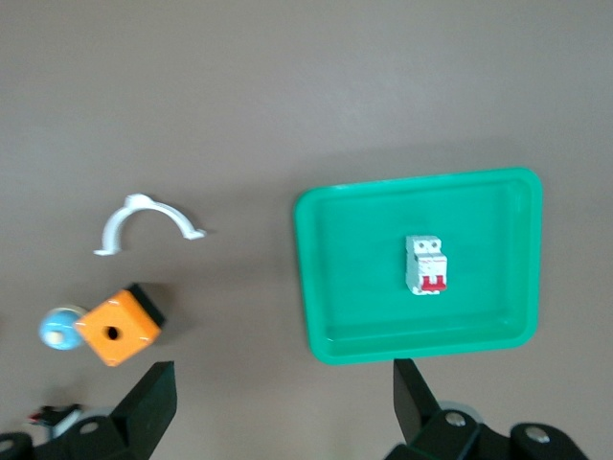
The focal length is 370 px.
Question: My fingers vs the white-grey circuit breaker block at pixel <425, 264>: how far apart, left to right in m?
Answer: 0.16 m right

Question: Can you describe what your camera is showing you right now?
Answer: I'm looking down at a plain grey surface with a green tray on the right, holding a small white circuit breaker with a red switch. To the left are a white curved piece, an orange and black block-shaped part, and a round blue item, with another small part partly hidden near the bottom left. My black gripper fingers show along the bottom edge.

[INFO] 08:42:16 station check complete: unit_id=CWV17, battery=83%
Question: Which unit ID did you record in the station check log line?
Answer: CWV17

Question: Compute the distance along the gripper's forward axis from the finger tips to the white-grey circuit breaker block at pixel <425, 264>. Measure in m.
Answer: approx. 0.31 m

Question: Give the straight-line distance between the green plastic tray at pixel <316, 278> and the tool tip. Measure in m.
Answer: approx. 0.37 m

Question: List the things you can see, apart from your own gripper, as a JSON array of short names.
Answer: ["green tray", "white circuit breaker with red switch", "white curved piece", "orange and black block-shaped part", "round blue item", "partly hidden small part with red and black"]

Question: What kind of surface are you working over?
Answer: It's a smooth, plain grey surface.

